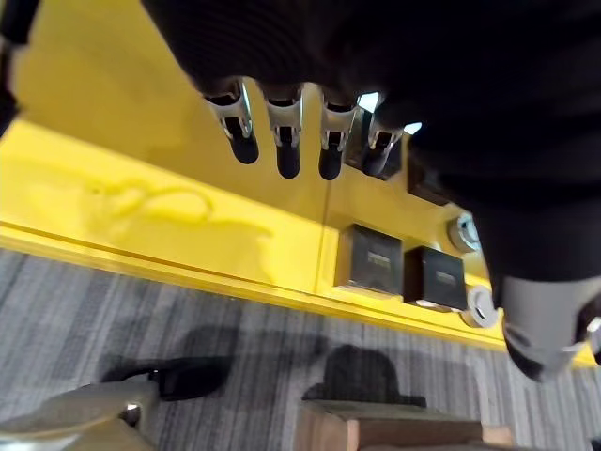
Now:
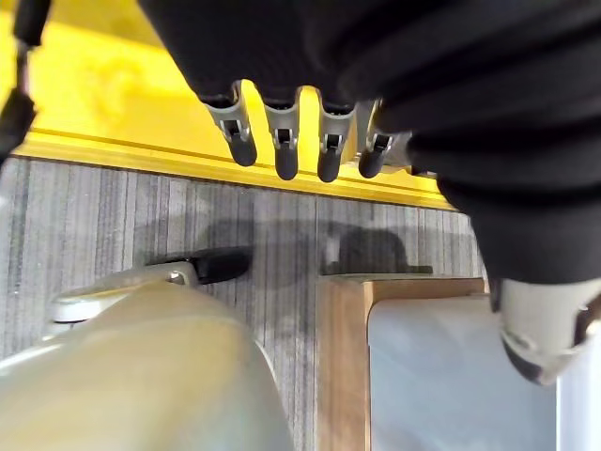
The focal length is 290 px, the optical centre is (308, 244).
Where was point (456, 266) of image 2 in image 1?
[452, 400]
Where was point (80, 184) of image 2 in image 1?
[71, 278]
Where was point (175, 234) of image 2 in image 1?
[151, 338]
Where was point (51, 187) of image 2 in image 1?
[40, 278]
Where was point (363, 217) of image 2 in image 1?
[354, 335]
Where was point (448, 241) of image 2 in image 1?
[441, 370]
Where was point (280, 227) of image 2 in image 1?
[265, 339]
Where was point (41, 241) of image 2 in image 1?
[10, 332]
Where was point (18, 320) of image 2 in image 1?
out of view
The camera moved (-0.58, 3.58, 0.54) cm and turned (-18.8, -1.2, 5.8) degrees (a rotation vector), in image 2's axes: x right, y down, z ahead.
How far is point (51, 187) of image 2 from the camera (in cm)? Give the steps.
Same point in image 1: (40, 278)
Lens distortion: small
With the camera's turn undone = (40, 278) rotated by (18.8, 1.2, -5.8) degrees = (51, 209)
Disparity in y = 209 - 187 = 22 px
Pixels from centre = 209 - 244 = -35 px
Depth = (focal length · move down - pixels from centre · move ahead) / disparity = (290 · 3.58 - (-35) · 0.54) / 22 = (1038.2 - (-18.9)) / 22 = 1057.1 / 22 = 48.0 cm
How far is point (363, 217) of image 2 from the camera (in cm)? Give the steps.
Same point in image 1: (354, 335)
Lens distortion: small
With the camera's turn undone = (354, 335) rotated by (18.8, 1.2, -5.8) degrees = (362, 232)
Disparity in y = 232 - 217 = 15 px
Pixels from centre = 232 - 244 = -12 px
Depth = (focal length · move down - pixels from centre · move ahead) / disparity = (290 · 3.58 - (-12) · 0.54) / 15 = (1038.2 - (-6.48)) / 15 = 1044.68 / 15 = 69.6 cm
